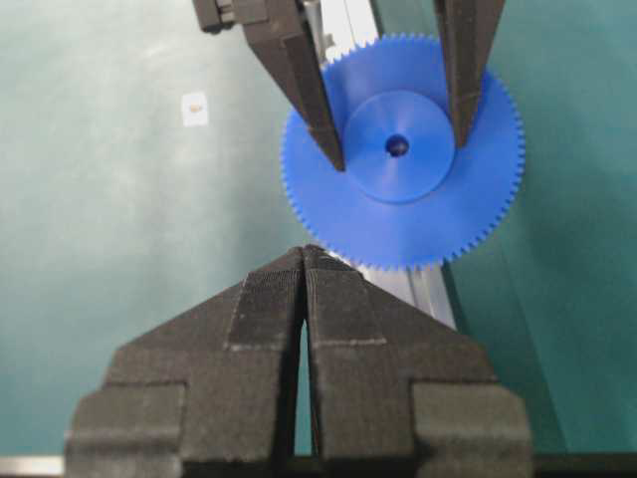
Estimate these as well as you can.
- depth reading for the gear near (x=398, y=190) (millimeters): 251
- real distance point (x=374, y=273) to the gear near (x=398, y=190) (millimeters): 119
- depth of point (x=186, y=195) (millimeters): 434
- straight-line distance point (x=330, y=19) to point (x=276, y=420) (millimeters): 430
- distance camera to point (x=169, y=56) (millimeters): 505
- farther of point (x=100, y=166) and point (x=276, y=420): point (x=100, y=166)
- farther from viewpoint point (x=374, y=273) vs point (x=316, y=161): point (x=374, y=273)
